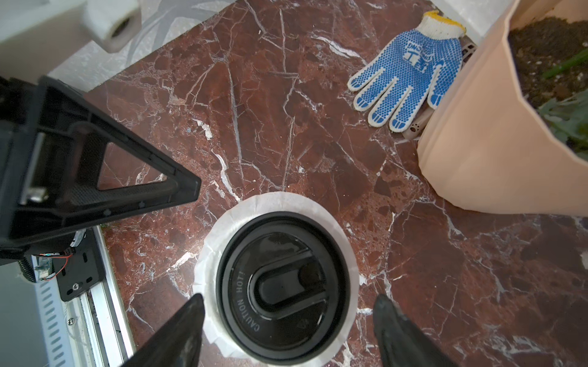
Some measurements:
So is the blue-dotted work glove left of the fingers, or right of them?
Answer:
Hmm, right.
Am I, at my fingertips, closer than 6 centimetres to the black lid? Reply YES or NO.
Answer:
YES
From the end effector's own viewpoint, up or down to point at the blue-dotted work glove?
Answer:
Head up to aim at the blue-dotted work glove.
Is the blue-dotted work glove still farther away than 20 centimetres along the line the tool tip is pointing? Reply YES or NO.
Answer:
YES
